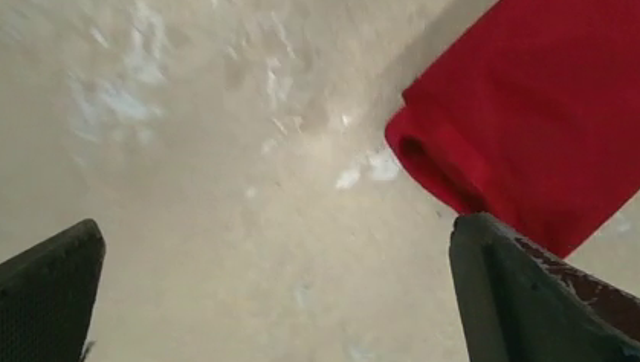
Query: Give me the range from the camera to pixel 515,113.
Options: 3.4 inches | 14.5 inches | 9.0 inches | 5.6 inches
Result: 9.0 inches
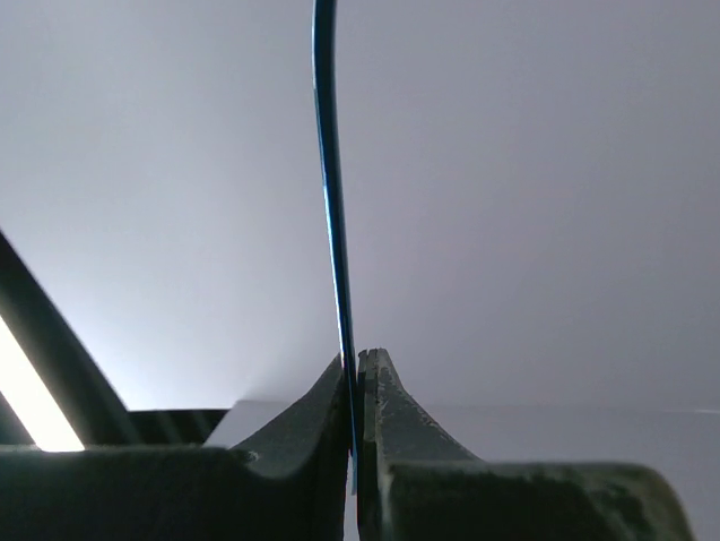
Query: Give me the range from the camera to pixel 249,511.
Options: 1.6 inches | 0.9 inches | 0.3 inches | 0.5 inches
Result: 1.6 inches
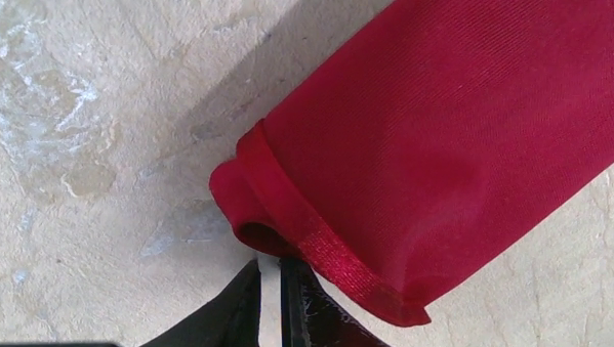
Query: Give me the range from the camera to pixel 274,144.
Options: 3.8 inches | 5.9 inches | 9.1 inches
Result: 3.8 inches
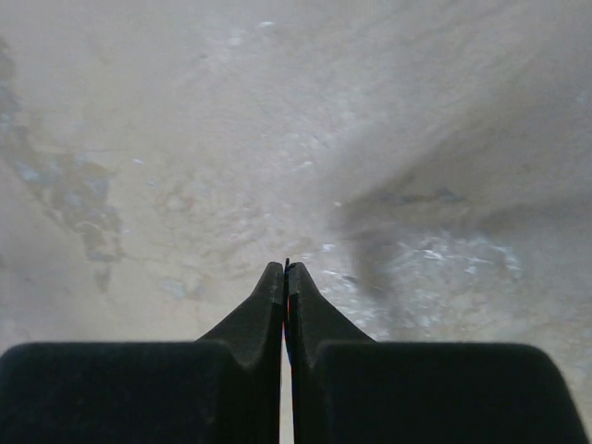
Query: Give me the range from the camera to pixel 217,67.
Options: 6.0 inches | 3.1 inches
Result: 6.0 inches
